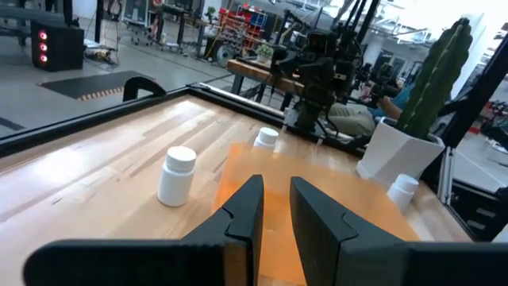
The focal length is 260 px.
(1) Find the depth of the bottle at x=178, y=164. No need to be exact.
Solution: 12 in, roughly.
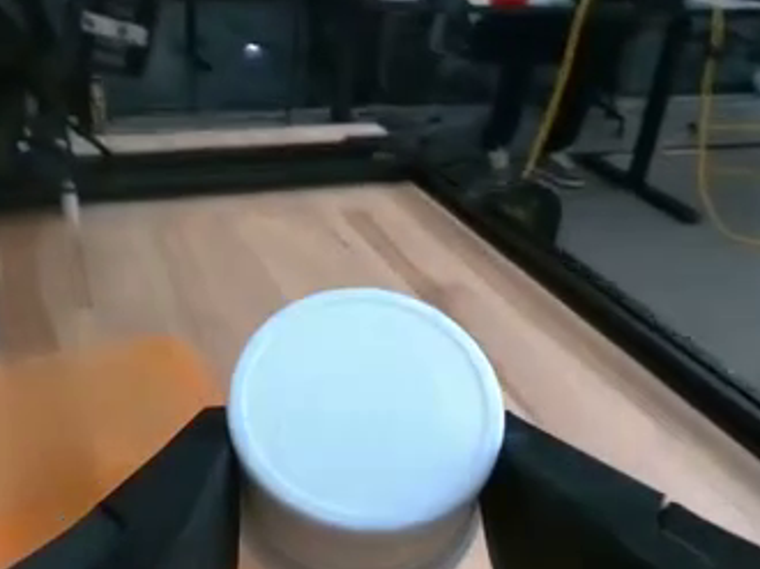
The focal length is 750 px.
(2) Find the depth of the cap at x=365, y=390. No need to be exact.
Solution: 4 in, roughly.
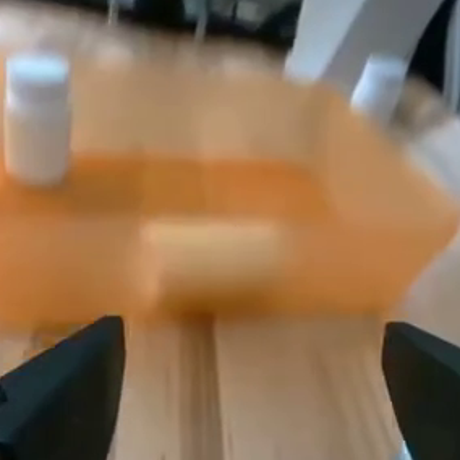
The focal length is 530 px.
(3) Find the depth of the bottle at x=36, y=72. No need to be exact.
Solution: 12 in, roughly.
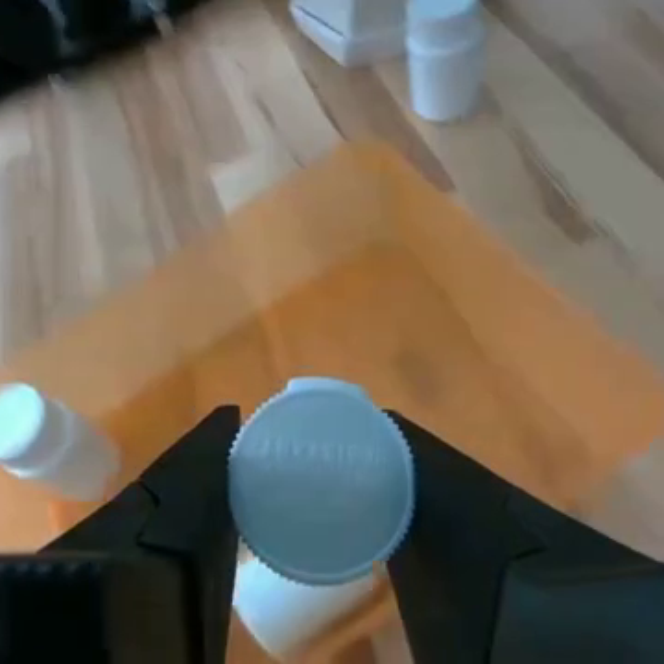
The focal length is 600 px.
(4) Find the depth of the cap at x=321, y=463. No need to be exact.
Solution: 3 in, roughly.
